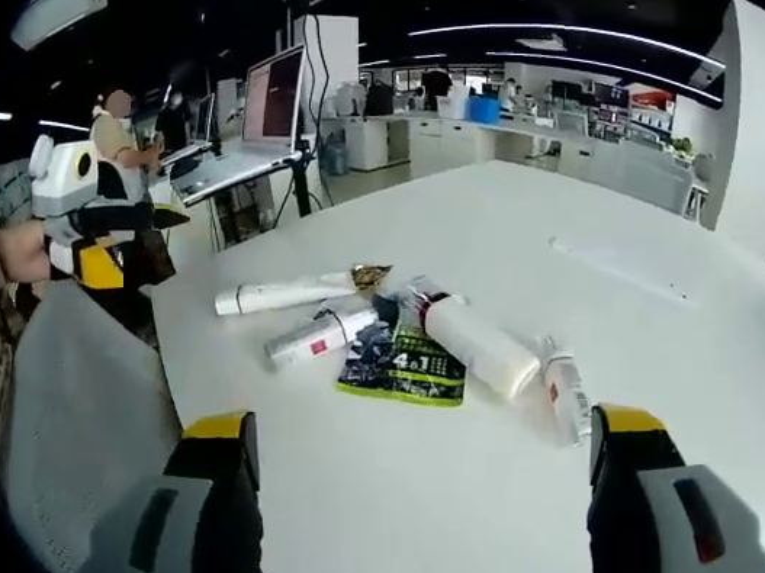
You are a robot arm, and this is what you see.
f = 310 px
- Width across the green packet seen at (394,364), please. Tell me briefly.
- The true width of the green packet seen at (394,364) is 11.5 cm.
